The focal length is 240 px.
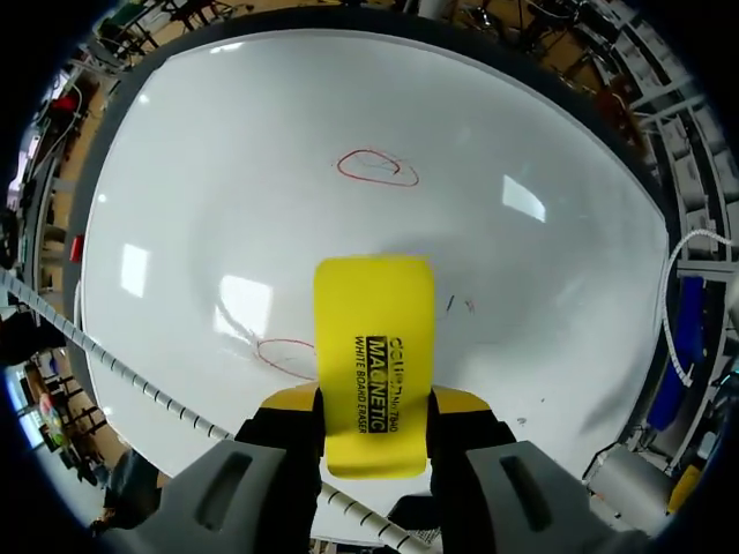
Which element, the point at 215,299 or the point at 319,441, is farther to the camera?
the point at 215,299

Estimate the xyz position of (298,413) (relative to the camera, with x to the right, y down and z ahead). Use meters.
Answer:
(-0.026, 0.044, 0.071)

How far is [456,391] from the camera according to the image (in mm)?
88

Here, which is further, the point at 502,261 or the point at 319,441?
the point at 502,261

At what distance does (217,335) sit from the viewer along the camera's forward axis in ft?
0.512

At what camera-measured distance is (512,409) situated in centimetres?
16.9

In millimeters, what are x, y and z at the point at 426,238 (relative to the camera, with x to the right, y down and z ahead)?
(34, -30, 158)

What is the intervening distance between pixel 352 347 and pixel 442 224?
110 mm

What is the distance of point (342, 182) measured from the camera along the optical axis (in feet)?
0.506

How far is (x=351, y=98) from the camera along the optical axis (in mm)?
150

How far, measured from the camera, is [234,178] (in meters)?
0.150

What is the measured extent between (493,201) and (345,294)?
0.137 metres

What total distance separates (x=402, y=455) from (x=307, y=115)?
221 mm

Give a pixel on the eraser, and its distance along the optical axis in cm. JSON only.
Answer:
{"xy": [375, 362], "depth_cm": 8.6}

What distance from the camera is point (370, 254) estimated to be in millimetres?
158

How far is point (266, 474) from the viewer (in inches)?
1.56

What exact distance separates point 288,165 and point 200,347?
0.159 metres

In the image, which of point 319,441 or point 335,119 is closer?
point 319,441
